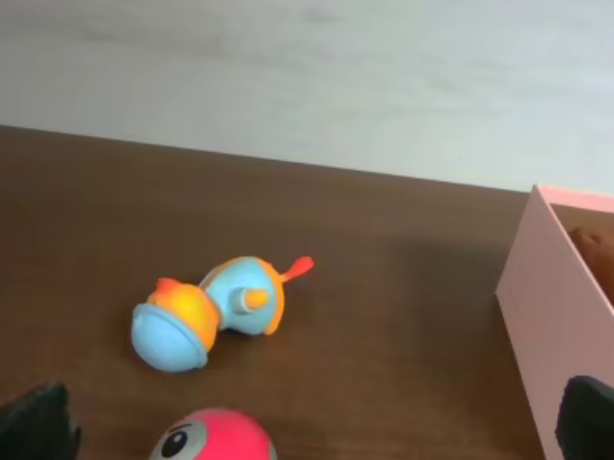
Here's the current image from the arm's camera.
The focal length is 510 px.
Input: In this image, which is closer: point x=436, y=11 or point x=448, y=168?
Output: point x=436, y=11
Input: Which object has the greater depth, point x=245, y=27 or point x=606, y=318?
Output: point x=245, y=27
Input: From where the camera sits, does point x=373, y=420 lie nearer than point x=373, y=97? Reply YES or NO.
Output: YES
